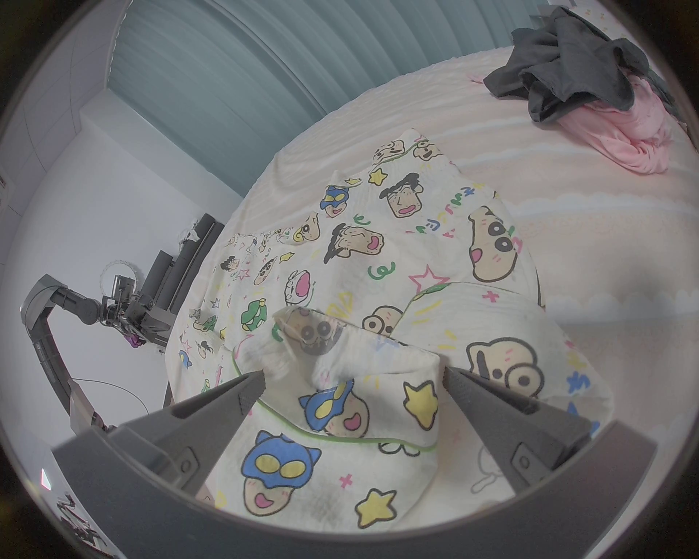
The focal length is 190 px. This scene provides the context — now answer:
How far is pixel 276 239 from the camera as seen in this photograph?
290 mm

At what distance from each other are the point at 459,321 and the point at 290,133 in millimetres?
1863

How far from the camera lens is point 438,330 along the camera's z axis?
0.297 ft

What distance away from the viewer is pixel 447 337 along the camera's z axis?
0.086 metres

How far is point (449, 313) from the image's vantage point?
9.1 centimetres

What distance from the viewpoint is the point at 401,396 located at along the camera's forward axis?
0.083m

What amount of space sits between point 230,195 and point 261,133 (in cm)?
99.4

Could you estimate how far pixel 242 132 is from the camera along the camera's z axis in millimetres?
1302

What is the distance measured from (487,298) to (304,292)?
0.149 m

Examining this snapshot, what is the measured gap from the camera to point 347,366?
0.117 m

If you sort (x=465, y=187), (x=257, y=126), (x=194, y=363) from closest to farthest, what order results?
(x=465, y=187) < (x=194, y=363) < (x=257, y=126)

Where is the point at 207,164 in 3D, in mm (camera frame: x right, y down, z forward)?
(-1630, -1322, 1647)

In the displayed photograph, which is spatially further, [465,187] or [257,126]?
[257,126]

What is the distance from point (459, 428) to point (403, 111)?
0.493 meters

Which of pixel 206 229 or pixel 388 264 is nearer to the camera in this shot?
pixel 388 264

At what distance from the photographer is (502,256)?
88mm

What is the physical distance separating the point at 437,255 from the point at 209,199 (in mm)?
2595

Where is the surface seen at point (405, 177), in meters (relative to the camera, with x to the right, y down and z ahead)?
(0.058, -0.105, 0.175)

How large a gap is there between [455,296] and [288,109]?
1.765m

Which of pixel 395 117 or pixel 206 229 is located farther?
pixel 206 229

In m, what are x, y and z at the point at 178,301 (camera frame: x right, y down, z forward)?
(-1.818, 0.237, 1.585)

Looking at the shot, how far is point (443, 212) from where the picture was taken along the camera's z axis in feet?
0.422

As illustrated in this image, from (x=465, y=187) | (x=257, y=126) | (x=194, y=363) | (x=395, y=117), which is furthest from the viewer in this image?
(x=257, y=126)
